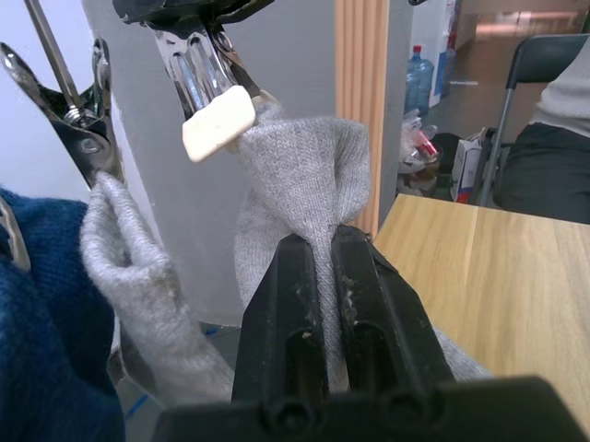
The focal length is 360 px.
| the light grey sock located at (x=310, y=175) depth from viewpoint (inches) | 3.4 |
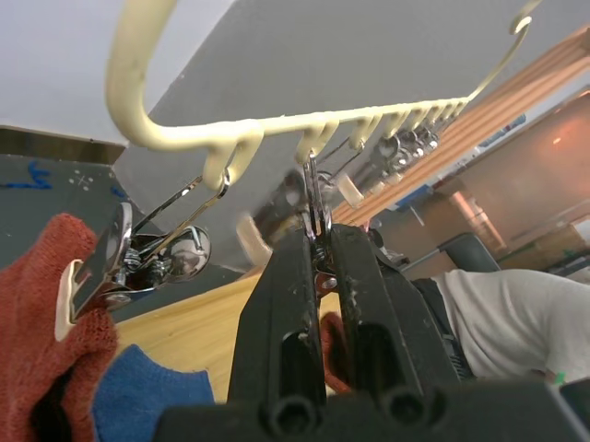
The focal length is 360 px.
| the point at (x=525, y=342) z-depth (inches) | 37.7 |
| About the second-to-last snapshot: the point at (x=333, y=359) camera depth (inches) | 2.9 |
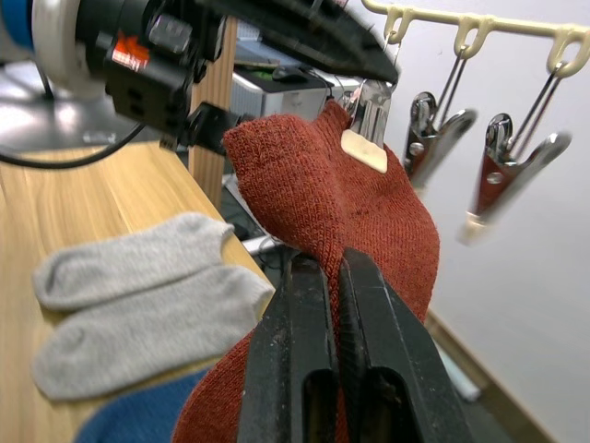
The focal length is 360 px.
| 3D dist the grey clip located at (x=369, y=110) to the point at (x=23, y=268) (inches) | 13.3 |
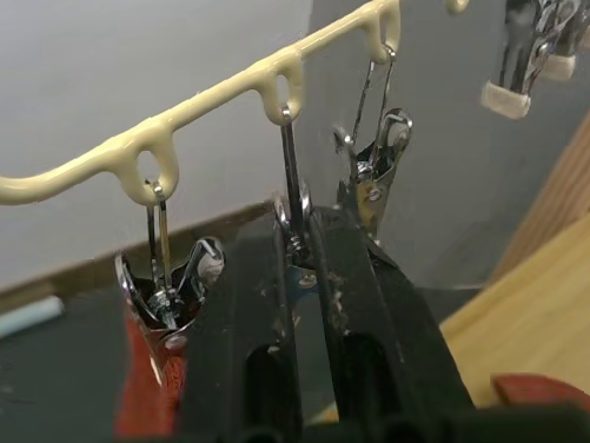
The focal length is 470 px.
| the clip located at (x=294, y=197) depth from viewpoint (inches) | 4.4 |
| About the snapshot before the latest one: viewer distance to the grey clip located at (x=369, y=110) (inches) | 5.8 |
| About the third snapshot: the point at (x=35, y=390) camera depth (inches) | 9.6 |
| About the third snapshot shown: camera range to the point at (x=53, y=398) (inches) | 9.5 |
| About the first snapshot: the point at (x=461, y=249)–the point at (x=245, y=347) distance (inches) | 14.1 |
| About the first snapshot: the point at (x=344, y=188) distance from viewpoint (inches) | 3.8 |
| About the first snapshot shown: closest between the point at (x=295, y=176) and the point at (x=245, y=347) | point at (x=245, y=347) |
